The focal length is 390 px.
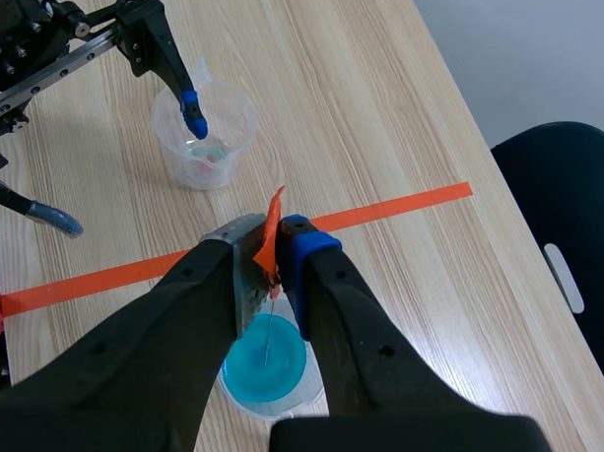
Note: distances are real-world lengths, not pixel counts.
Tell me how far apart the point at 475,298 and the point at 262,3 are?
19.34 inches

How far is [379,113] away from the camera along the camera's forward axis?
1.721 ft

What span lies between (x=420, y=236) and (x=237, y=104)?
0.268m

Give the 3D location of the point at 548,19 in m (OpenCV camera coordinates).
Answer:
(0.530, -0.446, 0.798)

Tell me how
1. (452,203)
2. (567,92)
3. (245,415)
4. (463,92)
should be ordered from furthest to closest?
1. (463,92)
2. (567,92)
3. (452,203)
4. (245,415)

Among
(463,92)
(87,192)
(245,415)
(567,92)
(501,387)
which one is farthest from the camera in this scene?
(463,92)

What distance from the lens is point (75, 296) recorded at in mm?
365

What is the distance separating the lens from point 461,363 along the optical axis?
44.0 centimetres

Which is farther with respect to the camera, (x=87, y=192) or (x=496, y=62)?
(x=496, y=62)

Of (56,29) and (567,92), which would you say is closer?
(56,29)

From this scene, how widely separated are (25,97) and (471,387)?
491mm

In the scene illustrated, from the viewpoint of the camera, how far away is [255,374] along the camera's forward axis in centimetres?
37.3

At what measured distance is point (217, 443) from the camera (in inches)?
14.00

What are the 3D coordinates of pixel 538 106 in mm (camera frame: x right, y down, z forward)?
(628, -317, 992)

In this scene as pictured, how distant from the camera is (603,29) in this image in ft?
2.531

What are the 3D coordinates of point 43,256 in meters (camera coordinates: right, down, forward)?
(-0.246, 0.029, 0.371)

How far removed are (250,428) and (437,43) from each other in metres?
0.947

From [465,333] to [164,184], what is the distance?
38.7cm

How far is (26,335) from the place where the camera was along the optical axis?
347mm

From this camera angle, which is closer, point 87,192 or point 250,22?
point 87,192

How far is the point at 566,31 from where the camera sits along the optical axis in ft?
2.641

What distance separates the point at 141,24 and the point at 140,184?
0.201m

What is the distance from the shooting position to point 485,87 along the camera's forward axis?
0.998 meters
